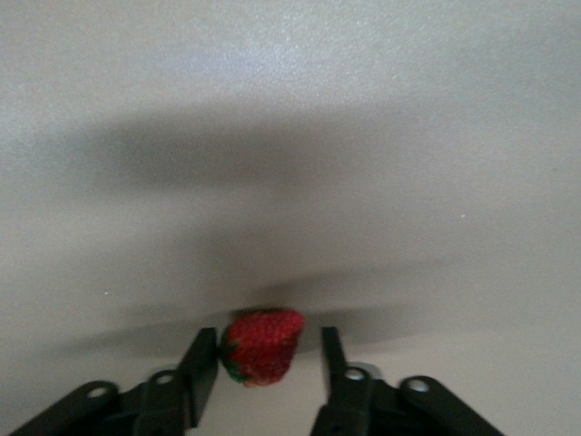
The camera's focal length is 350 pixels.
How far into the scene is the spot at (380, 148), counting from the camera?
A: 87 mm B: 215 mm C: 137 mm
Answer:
C
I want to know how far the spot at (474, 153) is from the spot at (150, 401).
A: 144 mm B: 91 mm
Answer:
A
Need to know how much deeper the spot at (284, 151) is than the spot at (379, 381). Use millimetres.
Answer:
22 mm
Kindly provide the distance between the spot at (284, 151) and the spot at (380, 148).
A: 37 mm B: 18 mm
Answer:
A
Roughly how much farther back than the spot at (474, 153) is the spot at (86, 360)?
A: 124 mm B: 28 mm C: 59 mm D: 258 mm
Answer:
B
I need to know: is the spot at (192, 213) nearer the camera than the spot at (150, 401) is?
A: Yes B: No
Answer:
B
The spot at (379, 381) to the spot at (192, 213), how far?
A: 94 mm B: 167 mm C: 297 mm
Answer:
A
